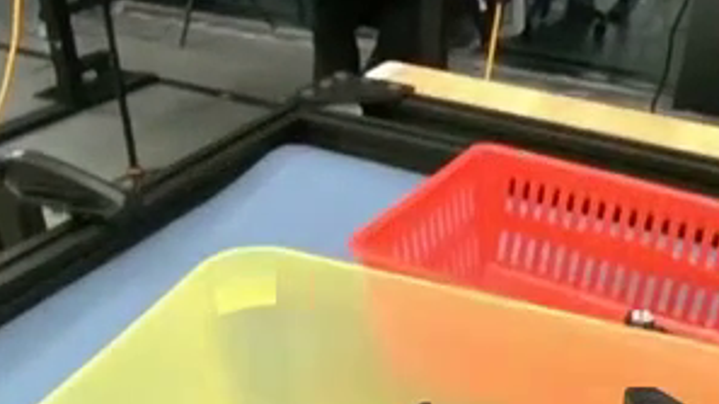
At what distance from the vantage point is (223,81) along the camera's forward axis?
123.71 inches

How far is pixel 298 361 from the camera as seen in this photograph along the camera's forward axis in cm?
26.5

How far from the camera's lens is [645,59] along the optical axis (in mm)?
3205

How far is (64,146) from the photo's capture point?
2.559m

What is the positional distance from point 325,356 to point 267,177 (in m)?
0.203

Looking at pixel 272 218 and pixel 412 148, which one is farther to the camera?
pixel 412 148

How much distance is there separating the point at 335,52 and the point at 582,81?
1.231 metres

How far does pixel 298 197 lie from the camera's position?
0.429 meters

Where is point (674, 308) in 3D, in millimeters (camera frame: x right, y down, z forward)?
(135, 45, 321)

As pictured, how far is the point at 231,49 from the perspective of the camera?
3.481 m

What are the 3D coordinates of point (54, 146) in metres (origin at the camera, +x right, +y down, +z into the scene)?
(-0.937, -0.165, 2.562)

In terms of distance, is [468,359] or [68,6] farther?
[68,6]

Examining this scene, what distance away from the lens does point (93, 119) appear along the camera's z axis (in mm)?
2765

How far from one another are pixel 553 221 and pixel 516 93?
0.253m

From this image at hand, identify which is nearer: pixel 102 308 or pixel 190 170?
pixel 102 308

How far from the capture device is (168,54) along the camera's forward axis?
340.2 centimetres

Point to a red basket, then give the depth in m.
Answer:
(589, 243), 0.337 m
